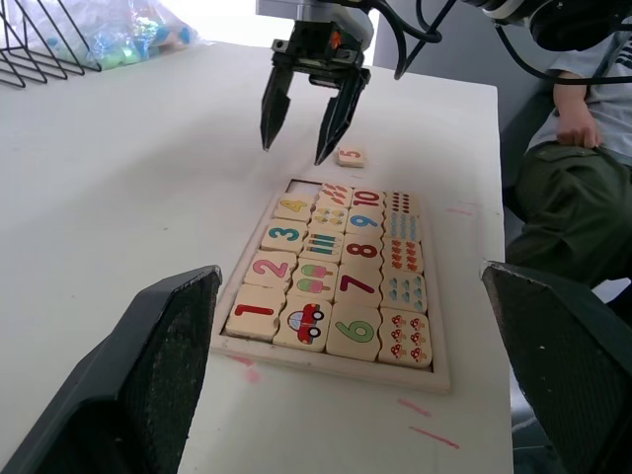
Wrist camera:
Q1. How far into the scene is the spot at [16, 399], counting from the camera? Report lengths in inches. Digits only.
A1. 6.7

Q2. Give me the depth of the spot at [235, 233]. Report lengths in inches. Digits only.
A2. 11.1

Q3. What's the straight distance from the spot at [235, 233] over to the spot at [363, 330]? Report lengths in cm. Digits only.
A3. 12.0

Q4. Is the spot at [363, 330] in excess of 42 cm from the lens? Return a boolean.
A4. False

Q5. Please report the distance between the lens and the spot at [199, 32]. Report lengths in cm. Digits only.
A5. 76.4

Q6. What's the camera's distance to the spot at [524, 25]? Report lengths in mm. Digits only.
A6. 339

